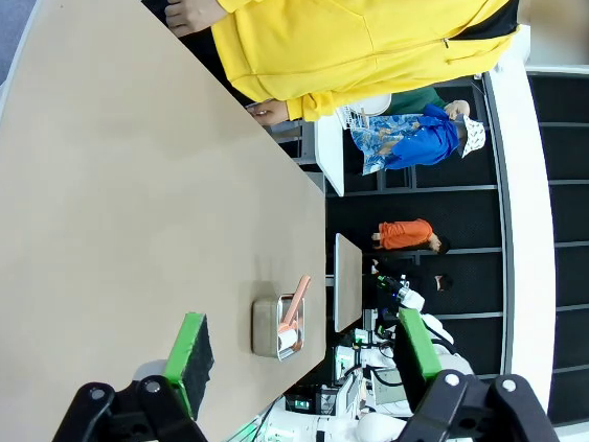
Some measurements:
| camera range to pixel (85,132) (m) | 0.3 |
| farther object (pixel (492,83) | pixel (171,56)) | pixel (492,83) |
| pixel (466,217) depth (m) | 3.4 |
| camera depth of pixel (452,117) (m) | 1.9 |
